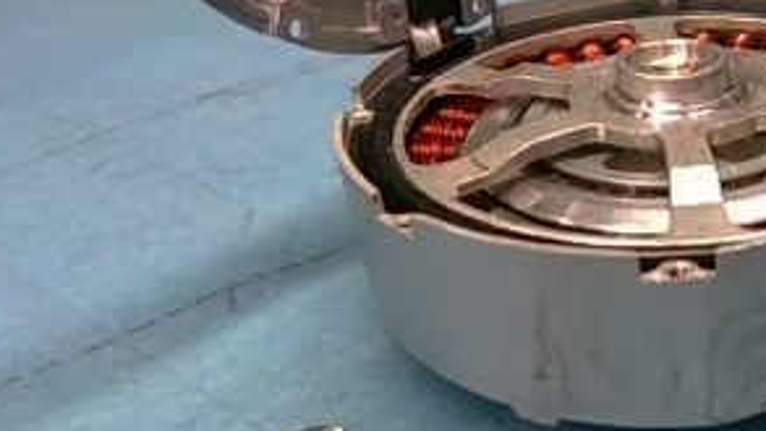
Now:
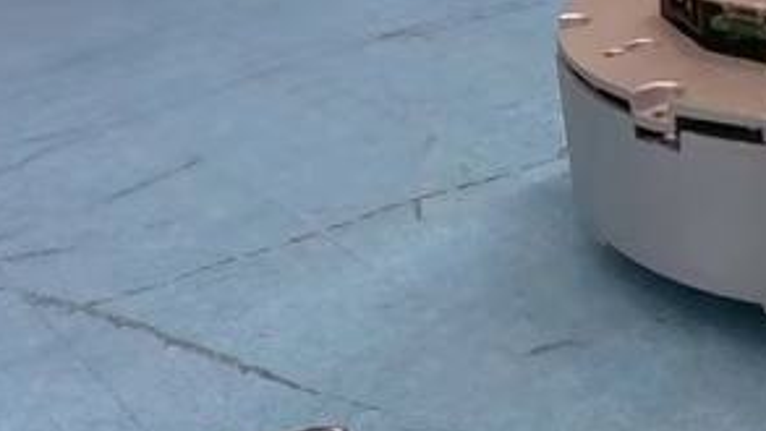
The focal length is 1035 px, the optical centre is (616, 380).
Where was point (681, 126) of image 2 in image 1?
moved
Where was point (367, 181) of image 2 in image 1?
[176, 271]
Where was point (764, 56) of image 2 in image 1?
moved
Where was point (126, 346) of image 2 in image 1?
out of view
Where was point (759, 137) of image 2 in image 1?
moved
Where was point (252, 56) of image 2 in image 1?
[54, 125]
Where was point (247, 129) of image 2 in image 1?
[42, 214]
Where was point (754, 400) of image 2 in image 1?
out of view
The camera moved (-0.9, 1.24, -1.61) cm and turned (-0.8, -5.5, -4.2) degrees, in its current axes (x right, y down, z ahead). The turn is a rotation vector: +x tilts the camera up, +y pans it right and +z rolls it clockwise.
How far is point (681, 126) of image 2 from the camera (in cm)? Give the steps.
In image 1: it moved, so can't triangulate
Depth: about 13.0 cm
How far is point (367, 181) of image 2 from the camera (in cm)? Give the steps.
In image 1: (176, 271)
Lens distortion: small
With the camera's turn undone = (176, 271) rotated by (0.8, 5.5, 4.2) degrees = (298, 233)
Parallax in x = 298 - 367 = -69 px
Pixels from centre = 298 - 616 = -318 px
Depth = (focal length * move right - pixels from centre * move ahead) / parallax = (1035 * (-0.9) - (-318) * (-1.61)) / (-69) = (-931.5 - 511.98) / (-69) = -1443.48 / (-69) = 20.9 cm
